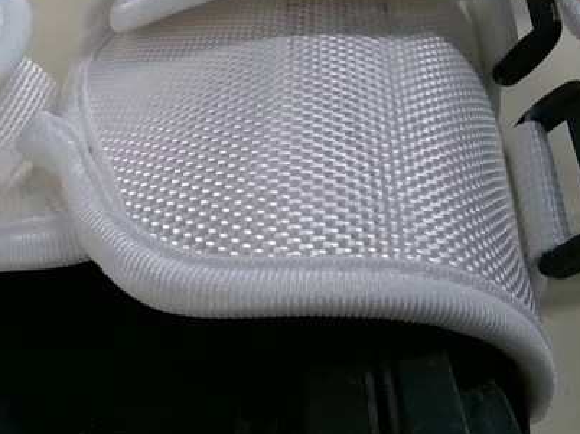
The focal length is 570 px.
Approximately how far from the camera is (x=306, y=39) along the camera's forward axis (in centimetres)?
8.6

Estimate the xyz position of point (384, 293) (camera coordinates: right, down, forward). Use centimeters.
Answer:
(1.0, 0.8, 6.3)

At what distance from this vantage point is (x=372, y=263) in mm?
64

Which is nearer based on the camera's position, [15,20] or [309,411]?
[309,411]

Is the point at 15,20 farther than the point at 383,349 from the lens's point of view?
Yes

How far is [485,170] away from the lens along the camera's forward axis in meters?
0.082

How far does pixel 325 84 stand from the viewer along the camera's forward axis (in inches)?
3.20

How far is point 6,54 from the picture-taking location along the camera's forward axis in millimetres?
97

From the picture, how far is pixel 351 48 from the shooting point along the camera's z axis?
8.6cm

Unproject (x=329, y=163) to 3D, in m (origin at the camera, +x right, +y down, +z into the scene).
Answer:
(0.005, -0.007, 0.073)

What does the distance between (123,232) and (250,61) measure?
0.032 metres

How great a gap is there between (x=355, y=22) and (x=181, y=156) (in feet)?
0.113

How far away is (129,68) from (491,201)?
6.1 cm

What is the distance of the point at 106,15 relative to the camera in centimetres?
10.8

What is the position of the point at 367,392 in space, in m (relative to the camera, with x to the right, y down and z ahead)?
(0.009, 0.019, 0.062)

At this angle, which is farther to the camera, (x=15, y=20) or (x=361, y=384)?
(x=15, y=20)

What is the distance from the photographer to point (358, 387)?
63mm

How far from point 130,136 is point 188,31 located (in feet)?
0.071

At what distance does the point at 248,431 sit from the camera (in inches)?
2.38
